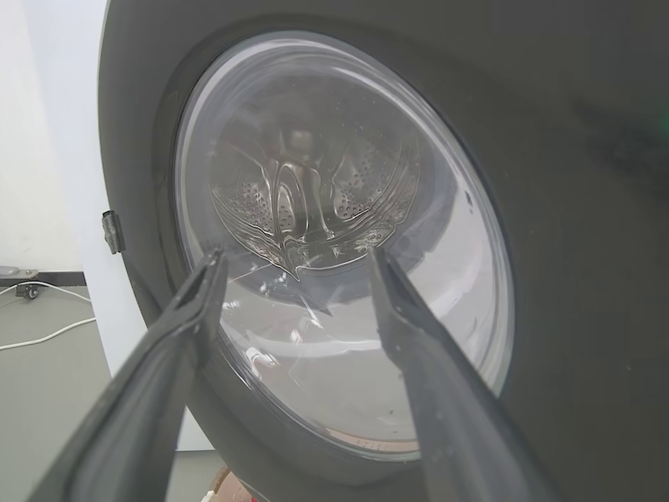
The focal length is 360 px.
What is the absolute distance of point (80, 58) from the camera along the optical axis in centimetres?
32.2

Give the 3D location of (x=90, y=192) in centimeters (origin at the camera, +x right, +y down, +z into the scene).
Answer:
(-28.1, -6.7, 38.0)

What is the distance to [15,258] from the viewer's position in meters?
1.001

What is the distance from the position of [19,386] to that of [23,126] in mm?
649

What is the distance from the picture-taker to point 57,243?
99.8 cm

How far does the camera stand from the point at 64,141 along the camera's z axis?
0.356 meters

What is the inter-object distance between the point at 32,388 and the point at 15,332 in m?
0.256

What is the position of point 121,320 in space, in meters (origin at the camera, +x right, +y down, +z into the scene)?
(-0.294, 0.097, 0.467)

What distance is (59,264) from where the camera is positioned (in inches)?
40.63

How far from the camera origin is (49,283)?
3.432 feet

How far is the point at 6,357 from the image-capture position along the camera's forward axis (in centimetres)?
79.3

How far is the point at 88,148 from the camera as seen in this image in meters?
0.359

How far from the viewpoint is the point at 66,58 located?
32.0cm

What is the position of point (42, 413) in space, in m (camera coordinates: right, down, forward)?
(-0.600, 0.337, 0.673)
